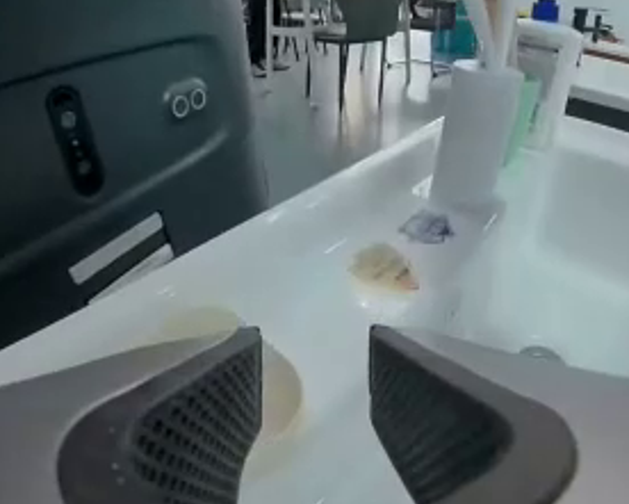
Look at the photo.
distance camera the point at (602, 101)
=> 0.571 meters
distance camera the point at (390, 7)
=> 1.460 meters
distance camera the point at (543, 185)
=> 0.332 meters
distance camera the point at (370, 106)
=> 1.987 meters
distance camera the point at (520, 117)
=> 0.288 meters
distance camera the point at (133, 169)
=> 0.274 meters
